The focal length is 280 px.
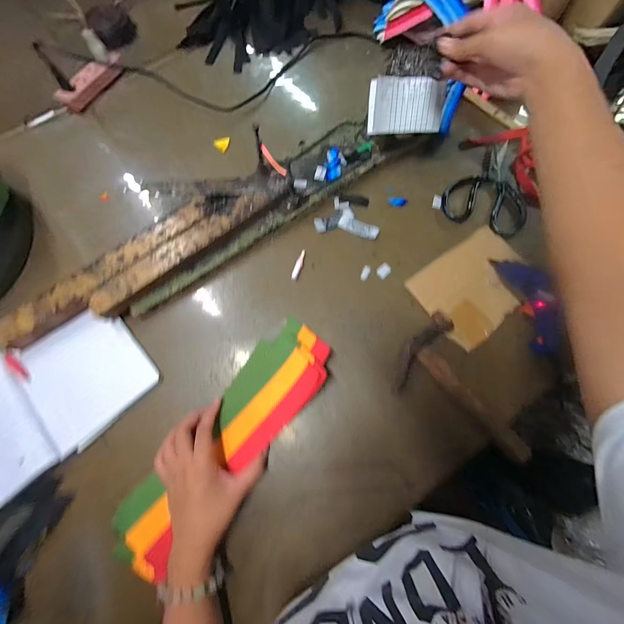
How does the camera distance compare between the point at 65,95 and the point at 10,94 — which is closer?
the point at 65,95

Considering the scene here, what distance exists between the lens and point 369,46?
22.23 inches

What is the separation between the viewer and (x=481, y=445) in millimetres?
344

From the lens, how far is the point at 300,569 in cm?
31.4

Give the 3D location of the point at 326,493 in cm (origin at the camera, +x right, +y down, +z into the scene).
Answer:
(1.7, 22.2, 34.0)

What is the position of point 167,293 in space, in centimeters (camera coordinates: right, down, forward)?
(-20.7, -2.6, 39.8)

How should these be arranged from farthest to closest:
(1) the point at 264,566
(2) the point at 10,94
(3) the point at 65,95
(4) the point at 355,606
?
(2) the point at 10,94 > (3) the point at 65,95 > (1) the point at 264,566 > (4) the point at 355,606

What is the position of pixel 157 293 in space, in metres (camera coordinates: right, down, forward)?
(-0.220, -0.026, 0.396)

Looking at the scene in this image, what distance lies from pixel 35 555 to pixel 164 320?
0.30 metres

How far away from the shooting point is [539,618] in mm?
153

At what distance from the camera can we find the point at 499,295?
40.7cm

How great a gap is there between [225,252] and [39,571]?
0.44 metres

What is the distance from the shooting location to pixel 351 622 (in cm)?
22.5

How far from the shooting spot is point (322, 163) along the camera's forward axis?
45.9cm

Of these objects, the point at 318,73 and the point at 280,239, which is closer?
the point at 280,239

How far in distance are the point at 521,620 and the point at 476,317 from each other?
31.7 cm

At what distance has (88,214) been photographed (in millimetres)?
455

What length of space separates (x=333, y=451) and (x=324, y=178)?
406 millimetres

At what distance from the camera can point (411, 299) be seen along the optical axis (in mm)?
405

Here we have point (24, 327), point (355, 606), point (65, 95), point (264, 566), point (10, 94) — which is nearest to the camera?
point (355, 606)

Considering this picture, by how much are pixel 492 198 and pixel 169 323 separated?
0.54 metres

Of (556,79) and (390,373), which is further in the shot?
(390,373)

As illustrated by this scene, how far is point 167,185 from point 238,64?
0.35m
